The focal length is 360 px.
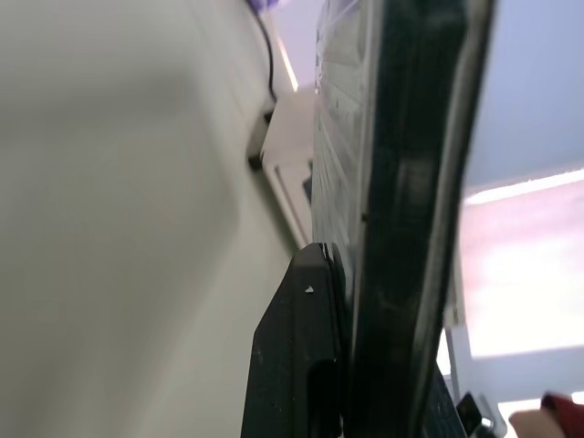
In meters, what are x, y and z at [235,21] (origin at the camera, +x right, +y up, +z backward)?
(-0.071, 0.254, -0.455)

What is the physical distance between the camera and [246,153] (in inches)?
15.49

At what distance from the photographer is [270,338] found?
0.211 ft

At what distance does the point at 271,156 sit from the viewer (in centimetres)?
35.5

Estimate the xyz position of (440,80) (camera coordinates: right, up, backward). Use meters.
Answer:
(0.018, 0.017, -0.044)

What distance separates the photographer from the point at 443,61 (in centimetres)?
4.3

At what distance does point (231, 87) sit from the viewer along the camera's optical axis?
0.388 metres

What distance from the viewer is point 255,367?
0.061 meters

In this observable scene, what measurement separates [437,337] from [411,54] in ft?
0.133

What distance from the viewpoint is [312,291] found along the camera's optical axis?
71mm

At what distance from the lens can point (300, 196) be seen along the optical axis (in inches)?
15.08

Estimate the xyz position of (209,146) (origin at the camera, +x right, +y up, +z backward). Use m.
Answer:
(-0.069, 0.062, -0.301)

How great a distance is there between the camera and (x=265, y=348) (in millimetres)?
63
